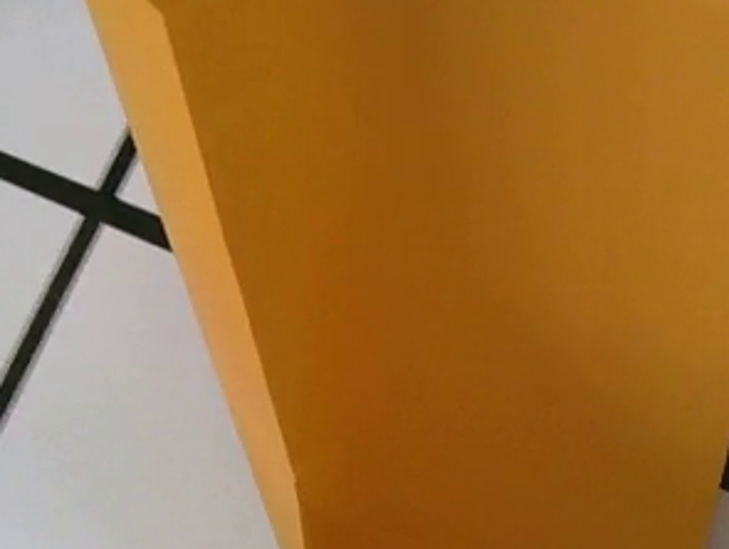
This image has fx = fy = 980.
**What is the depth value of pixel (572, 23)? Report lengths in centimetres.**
11.9

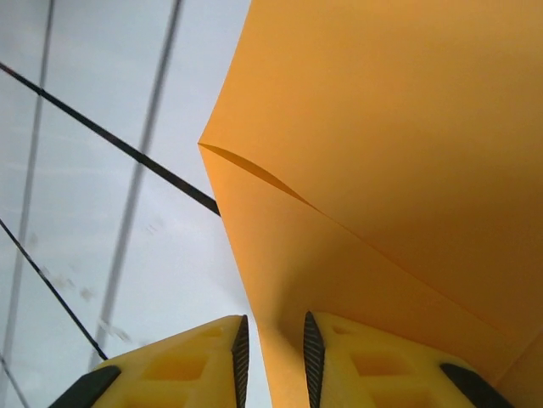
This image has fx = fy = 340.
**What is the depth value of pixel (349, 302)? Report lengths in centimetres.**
8.9

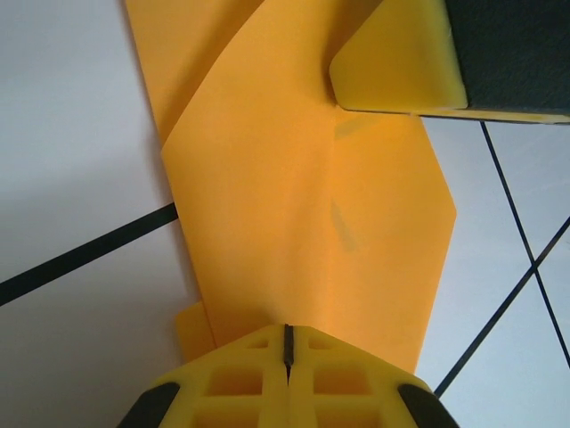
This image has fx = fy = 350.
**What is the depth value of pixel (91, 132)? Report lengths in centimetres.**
7.9

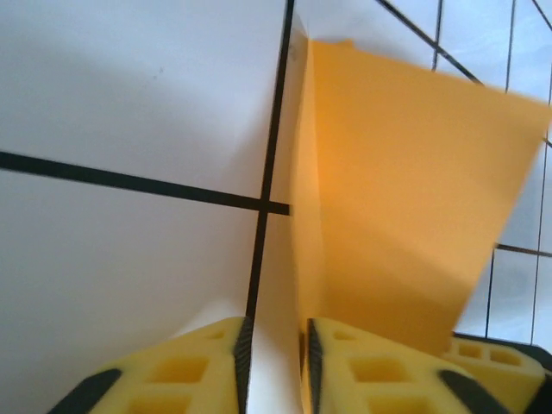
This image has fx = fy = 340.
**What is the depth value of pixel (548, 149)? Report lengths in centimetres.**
30.9

